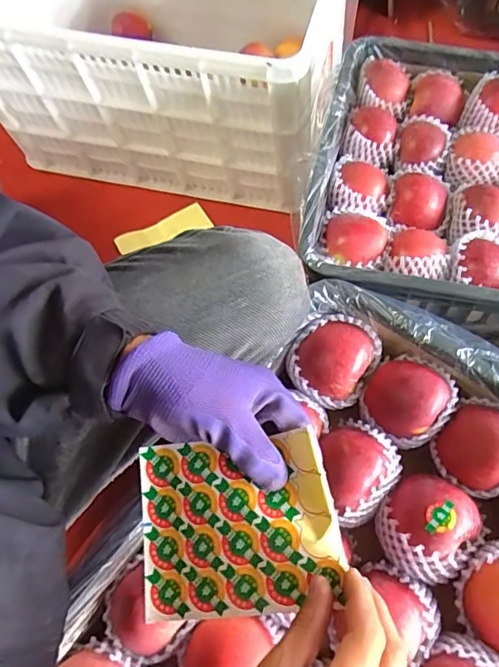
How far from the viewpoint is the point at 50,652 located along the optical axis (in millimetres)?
321

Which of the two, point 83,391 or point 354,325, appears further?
point 354,325

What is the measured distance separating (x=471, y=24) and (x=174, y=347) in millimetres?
1072

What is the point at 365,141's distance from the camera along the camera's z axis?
0.573 metres

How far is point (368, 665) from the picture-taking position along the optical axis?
0.760 ft

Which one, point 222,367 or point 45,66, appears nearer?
point 222,367

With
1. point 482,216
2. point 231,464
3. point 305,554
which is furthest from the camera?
point 482,216

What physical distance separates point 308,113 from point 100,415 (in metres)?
0.559

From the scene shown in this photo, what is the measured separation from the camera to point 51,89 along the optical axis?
77.9 centimetres

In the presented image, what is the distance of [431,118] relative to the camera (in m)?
0.577

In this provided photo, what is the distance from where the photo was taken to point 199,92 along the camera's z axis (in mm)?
684

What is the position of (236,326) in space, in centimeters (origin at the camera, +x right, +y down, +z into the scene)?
(-0.8, -0.6, 38.4)

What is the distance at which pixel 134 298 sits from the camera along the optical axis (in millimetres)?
385

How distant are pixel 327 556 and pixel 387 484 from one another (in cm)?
14.5

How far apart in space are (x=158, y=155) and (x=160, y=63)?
0.191 meters

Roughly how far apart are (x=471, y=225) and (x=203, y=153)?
471mm

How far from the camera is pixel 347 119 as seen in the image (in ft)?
1.959

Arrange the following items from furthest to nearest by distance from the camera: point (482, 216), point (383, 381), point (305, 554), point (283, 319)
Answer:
1. point (482, 216)
2. point (383, 381)
3. point (283, 319)
4. point (305, 554)

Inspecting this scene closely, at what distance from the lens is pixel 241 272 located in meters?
0.384

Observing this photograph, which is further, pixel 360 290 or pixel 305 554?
pixel 360 290

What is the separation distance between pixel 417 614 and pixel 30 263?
1.302 ft

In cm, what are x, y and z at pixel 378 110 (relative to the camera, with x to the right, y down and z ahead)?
(16.7, -28.4, 58.8)

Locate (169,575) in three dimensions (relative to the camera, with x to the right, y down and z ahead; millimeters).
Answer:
(-53, 165, 331)
